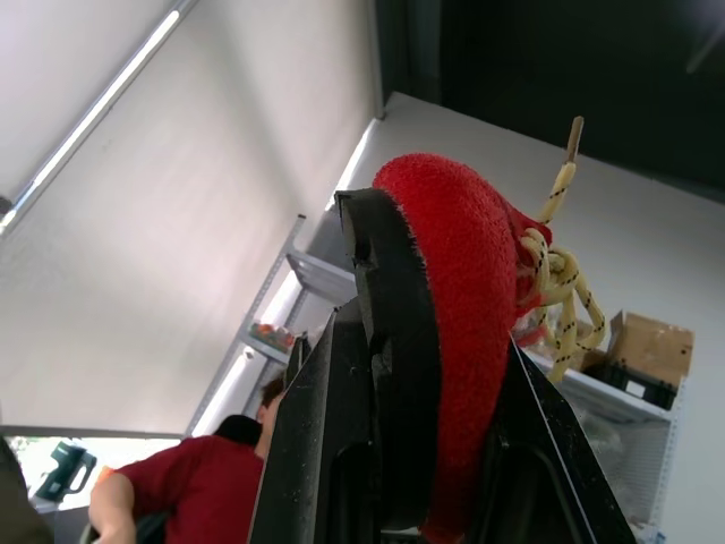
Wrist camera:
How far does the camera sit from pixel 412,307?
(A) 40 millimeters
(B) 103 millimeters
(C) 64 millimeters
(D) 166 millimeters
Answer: C
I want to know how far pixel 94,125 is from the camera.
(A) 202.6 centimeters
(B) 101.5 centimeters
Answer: B
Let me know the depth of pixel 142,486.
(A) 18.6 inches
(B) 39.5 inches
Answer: B
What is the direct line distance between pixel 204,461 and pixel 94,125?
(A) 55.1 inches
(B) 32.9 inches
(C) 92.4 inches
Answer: B
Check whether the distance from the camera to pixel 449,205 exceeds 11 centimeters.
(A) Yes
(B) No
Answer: B
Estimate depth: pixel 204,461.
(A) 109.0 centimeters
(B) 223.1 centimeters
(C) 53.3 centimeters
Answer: A
